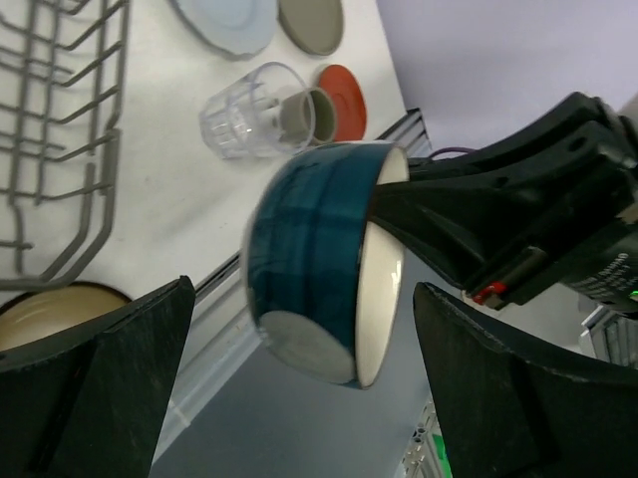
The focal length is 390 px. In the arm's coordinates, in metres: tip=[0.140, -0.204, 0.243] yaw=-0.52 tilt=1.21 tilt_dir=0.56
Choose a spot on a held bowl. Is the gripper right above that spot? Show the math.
Held bowl: pixel (320, 254)
Going straight down, the gripper lands at: (301, 287)
Gap right in the picture ≈ -0.008 m (measured parallel to the ground, though from here the point appears right of the landing spot)
Gap up in the picture ≈ 0.013 m
Picture right, in the arm's axes = (cos(yaw), sin(yaw)) = (cos(-0.52), sin(-0.52)) = (0.868, -0.497)
Picture up, in the arm's axes = (-sin(yaw), cos(yaw)) = (0.497, 0.868)
Move = gap right × picture right + gap up × picture up = -0.008 × (0.868, -0.497) + 0.013 × (0.497, 0.868) = (0.000, 0.015) m
New position = tip + move = (0.140, -0.204) + (0.000, 0.015) = (0.140, -0.189) m
Length of the move = √(0.000² + 0.015²) = 0.015 m
Lined up (within 0.02 m)? 0.015 < 0.02, so yes
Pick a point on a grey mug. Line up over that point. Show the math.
Grey mug: pixel (305, 115)
Going straight down, the gripper lands at: (301, 287)
Gap right in the picture ≈ 0.194 m
Gap up in the picture ≈ 0.179 m
Picture right, in the arm's axes = (cos(yaw), sin(yaw)) = (cos(-0.52), sin(-0.52)) = (0.868, -0.497)
Picture up, in the arm's axes = (-sin(yaw), cos(yaw)) = (0.497, 0.868)
Move = gap right × picture right + gap up × picture up = 0.194 × (0.868, -0.497) + 0.179 × (0.497, 0.868) = (0.257, 0.059) m
New position = tip + move = (0.140, -0.204) + (0.257, 0.059) = (0.397, -0.145) m
Length of the move = √(0.257² + 0.059²) = 0.264 m
Lined up to begin with (within 0.02 m)? 0.264 ≥ 0.02, so no
